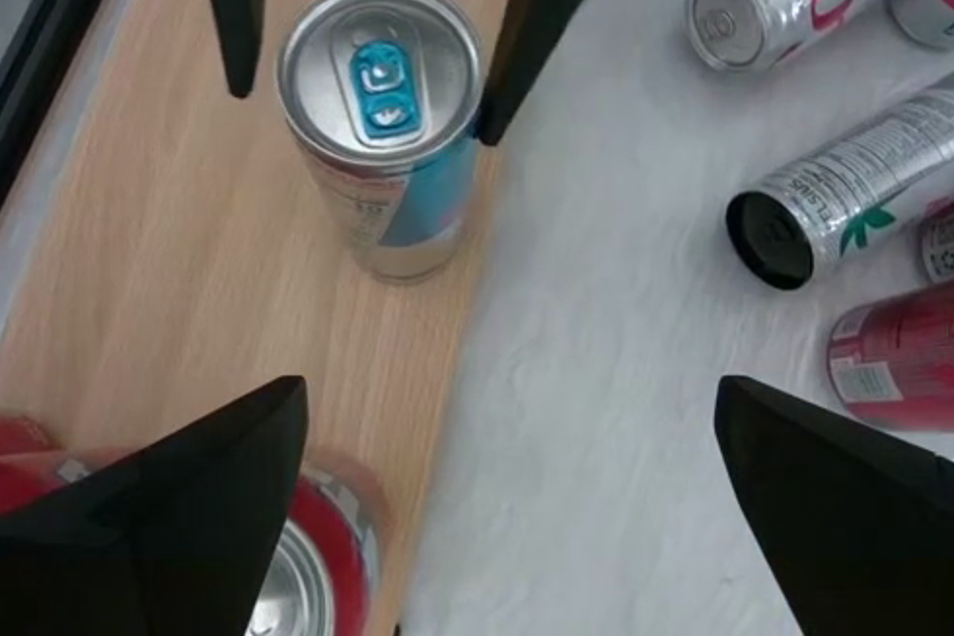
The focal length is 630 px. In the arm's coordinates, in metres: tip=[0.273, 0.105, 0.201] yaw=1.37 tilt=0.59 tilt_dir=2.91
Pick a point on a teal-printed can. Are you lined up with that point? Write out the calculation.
Teal-printed can: pixel (378, 61)
Going straight down, the gripper lands at: (462, 430)
Error right in the picture ≈ -0.026 m
Error up in the picture ≈ 0.082 m
Picture right, in the arm's axes = (cos(yaw), sin(yaw)) = (cos(1.37), sin(1.37)) = (0.199, 0.980)
Picture up, in the arm's axes = (-sin(yaw), cos(yaw)) = (-0.980, 0.199)
Move = error right × picture right + error up × picture up = -0.026 × (0.199, 0.980) + 0.082 × (-0.980, 0.199) = (-0.086, -0.009) m
Goal = tip + move = (0.273, 0.105) + (-0.086, -0.009) = (0.187, 0.096) m
Length of the move = √((-0.086)² + (-0.009)²) = 0.086 m
Lined up (within 0.02 m)? 0.086 ≥ 0.02, so no
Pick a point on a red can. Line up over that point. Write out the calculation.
Red can: pixel (945, 362)
Going straight down, the gripper lands at: (462, 430)
Error right in the picture ≈ 0.190 m
Error up in the picture ≈ 0.023 m
Picture right, in the arm's axes = (cos(yaw), sin(yaw)) = (cos(1.37), sin(1.37)) = (0.199, 0.980)
Picture up, in the arm's axes = (-sin(yaw), cos(yaw)) = (-0.980, 0.199)
Move = error right × picture right + error up × picture up = 0.190 × (0.199, 0.980) + 0.023 × (-0.980, 0.199) = (0.015, 0.191) m
Goal = tip + move = (0.273, 0.105) + (0.015, 0.191) = (0.288, 0.296) m
Length of the move = √(0.015² + 0.191²) = 0.192 m
Lined up already (within 0.02 m)? 0.192 ≥ 0.02, so no
